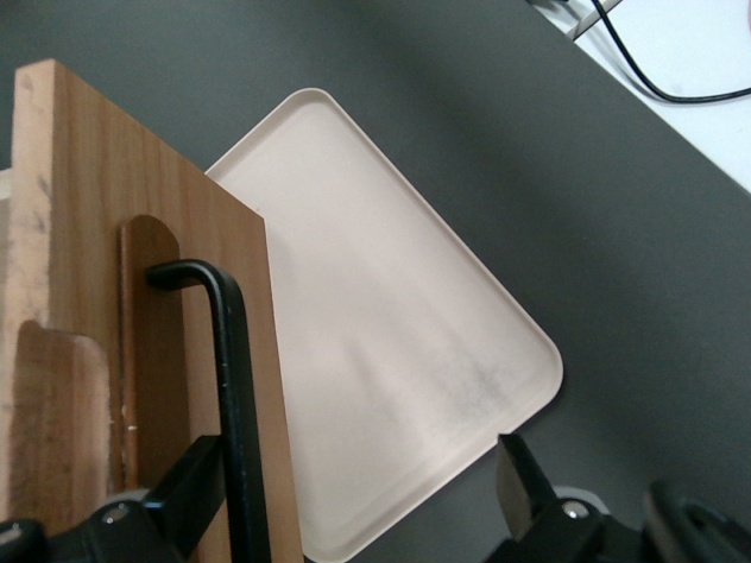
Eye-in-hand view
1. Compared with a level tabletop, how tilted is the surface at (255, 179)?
Approx. 1°
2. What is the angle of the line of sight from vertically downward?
Approx. 19°
